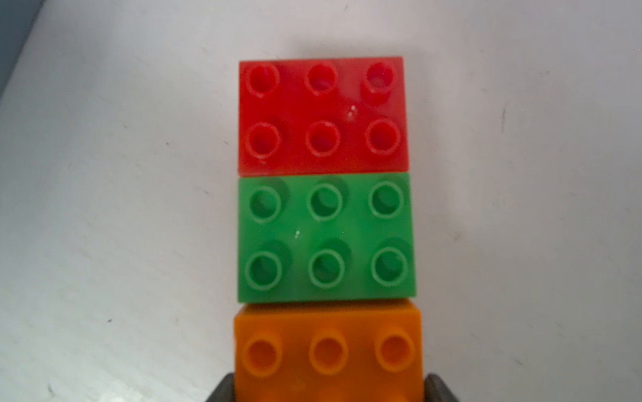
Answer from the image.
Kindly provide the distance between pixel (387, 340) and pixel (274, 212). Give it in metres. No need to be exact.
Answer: 0.04 metres
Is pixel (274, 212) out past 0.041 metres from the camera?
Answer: yes
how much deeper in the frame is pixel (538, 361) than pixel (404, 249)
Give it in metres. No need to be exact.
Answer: 0.03 metres
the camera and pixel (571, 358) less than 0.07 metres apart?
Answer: no
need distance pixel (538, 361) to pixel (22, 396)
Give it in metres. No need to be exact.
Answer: 0.18 metres
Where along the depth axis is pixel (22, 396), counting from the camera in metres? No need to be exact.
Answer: 0.12 metres
